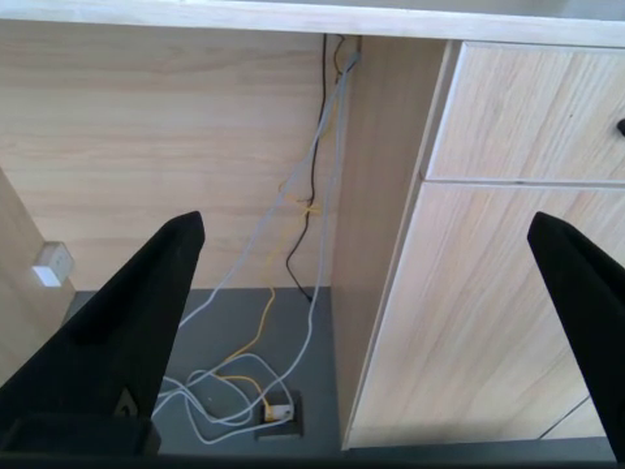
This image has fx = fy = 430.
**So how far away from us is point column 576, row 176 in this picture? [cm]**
40.8 cm

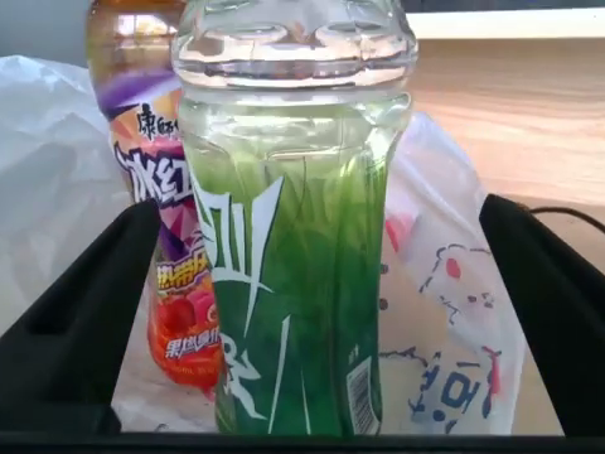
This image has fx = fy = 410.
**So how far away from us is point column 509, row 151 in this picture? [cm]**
44.5 cm

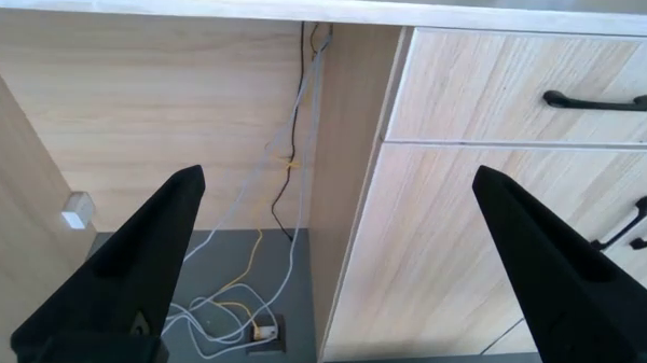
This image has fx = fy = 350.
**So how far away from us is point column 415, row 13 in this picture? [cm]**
31.5 cm

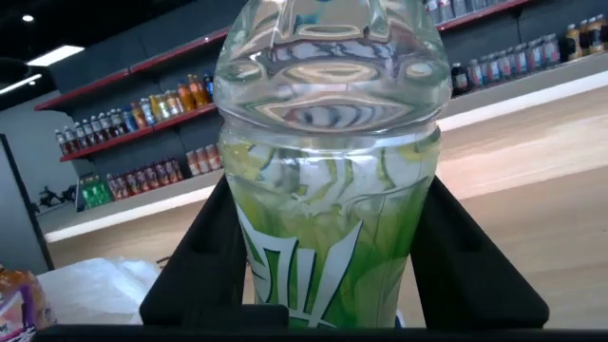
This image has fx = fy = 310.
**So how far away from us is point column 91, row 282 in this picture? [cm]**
44.1 cm

